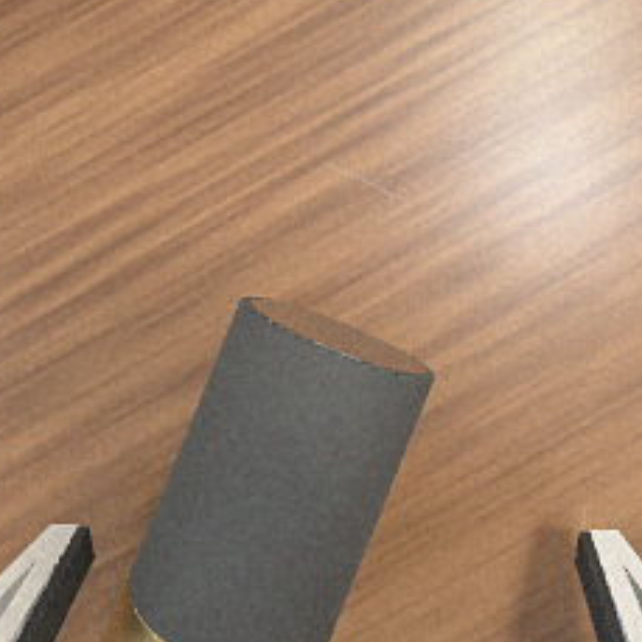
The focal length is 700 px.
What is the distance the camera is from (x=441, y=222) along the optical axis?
12.5 centimetres

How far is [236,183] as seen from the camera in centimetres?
12.8

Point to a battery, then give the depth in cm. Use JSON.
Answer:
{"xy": [256, 542], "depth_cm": 10.0}

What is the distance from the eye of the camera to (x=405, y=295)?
12.7cm

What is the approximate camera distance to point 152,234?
0.131 meters

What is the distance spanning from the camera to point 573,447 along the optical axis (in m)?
0.127

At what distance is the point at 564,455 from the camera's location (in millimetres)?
128

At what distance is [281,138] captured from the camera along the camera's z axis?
12.6 centimetres
